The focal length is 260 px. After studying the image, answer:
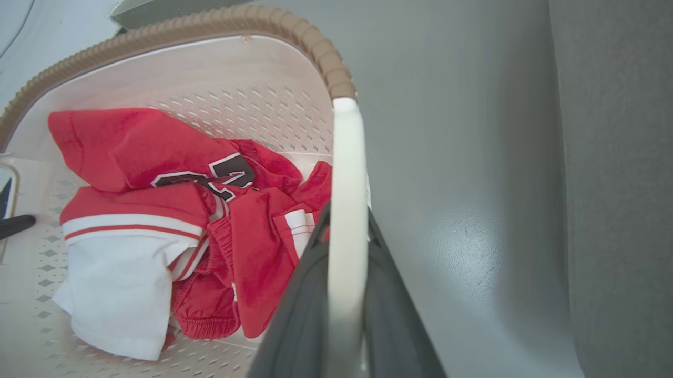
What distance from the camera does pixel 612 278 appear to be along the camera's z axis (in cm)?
15.4

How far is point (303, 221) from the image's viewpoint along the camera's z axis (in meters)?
0.20

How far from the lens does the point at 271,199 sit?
0.703 ft

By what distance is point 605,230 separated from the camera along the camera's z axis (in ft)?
0.54

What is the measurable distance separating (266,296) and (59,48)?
2.935 ft

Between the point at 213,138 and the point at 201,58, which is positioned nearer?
the point at 201,58

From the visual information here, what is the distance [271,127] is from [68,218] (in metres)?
0.17

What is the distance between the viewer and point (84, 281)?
186mm

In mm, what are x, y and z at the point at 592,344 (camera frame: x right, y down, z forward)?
(172, 105, 162)

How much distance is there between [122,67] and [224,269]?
16.2 cm

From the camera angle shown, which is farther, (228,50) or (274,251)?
(274,251)

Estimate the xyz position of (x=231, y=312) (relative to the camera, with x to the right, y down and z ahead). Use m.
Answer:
(-0.090, 0.106, 0.217)

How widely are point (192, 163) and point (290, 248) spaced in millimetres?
119

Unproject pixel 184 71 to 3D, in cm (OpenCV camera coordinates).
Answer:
(-10.5, -8.1, 17.5)

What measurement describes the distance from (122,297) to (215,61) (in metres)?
0.19

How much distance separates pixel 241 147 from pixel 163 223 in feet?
0.32

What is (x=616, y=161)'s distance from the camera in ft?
0.52

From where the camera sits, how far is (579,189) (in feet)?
0.63

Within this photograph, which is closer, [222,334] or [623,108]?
[623,108]

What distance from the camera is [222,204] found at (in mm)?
223

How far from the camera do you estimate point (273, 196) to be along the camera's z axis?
0.709 ft
